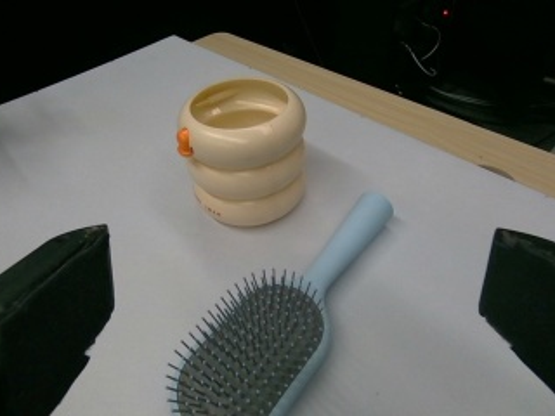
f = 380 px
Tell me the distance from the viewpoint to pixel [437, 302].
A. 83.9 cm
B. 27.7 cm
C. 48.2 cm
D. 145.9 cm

B

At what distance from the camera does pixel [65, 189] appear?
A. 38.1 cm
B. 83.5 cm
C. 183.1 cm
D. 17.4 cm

A

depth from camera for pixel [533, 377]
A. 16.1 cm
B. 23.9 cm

B

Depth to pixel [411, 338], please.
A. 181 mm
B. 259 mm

B

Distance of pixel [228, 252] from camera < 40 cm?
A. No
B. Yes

B

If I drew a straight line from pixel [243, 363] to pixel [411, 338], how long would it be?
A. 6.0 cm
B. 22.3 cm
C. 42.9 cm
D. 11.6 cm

D

